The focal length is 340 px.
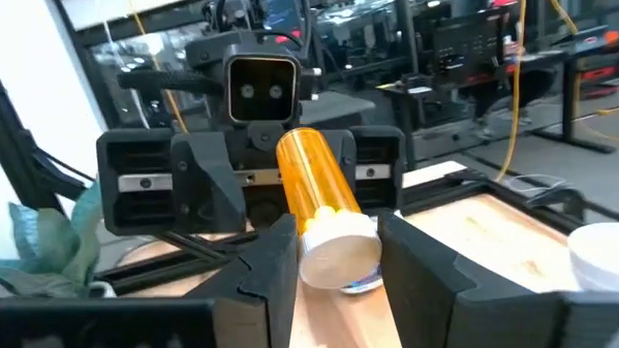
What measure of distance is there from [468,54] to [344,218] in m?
2.338

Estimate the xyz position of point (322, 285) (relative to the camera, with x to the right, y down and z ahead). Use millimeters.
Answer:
(4, 34, 103)

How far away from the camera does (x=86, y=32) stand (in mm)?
2983

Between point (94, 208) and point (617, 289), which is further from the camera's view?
point (94, 208)

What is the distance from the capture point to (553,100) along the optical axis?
11.066ft

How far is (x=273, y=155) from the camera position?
0.195 m

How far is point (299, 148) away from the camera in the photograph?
13.9cm

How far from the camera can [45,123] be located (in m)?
2.615

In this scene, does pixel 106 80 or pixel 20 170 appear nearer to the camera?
pixel 20 170

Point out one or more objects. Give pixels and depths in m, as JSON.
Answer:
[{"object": "white cap", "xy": [336, 254], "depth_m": 0.099}]

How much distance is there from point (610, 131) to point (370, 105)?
2.928 m

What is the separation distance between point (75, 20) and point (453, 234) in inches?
140.50

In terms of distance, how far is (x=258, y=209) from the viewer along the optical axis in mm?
193

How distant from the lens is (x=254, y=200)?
19.2 centimetres

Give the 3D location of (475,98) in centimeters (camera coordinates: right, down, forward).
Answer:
(151.8, -68.9, 302.7)

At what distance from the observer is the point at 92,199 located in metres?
0.405

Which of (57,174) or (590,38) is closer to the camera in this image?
(57,174)

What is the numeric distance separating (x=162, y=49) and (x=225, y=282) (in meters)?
3.566
